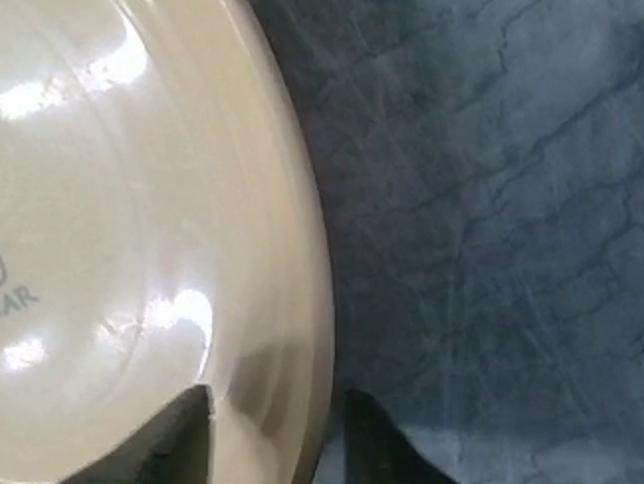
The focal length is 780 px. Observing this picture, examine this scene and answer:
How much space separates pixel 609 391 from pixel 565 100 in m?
0.05

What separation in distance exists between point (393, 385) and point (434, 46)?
2.45 inches

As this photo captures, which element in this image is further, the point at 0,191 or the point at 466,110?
the point at 0,191

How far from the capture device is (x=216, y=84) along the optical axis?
13.0 cm

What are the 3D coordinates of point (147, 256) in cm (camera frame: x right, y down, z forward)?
(-3.4, 0.3, 14.9)

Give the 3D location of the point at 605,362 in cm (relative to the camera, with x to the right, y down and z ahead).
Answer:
(4.8, 2.0, 13.2)

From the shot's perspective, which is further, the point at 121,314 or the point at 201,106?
the point at 121,314

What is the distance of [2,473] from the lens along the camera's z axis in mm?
185

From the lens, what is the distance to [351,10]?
125mm

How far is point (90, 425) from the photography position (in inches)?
6.70

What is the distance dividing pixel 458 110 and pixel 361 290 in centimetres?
3.7

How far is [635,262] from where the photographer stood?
0.410 feet

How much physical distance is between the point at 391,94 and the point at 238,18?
1.04 inches

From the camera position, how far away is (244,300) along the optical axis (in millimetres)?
144

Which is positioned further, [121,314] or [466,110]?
[121,314]

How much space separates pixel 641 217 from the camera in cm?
12.2

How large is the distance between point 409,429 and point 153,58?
8.3cm

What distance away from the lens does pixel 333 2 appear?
0.12 meters

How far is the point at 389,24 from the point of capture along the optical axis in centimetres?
12.4

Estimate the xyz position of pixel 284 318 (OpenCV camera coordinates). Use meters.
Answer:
(-0.007, 0.014, 0.138)
